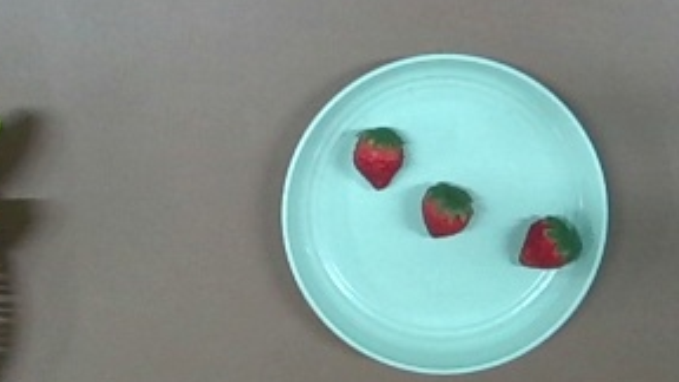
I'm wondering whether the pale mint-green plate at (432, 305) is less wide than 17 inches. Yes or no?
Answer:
Yes
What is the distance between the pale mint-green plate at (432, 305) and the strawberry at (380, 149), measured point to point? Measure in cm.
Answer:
11.1
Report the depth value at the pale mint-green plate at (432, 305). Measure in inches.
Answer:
22.9
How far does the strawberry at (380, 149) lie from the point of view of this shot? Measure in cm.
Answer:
55.0
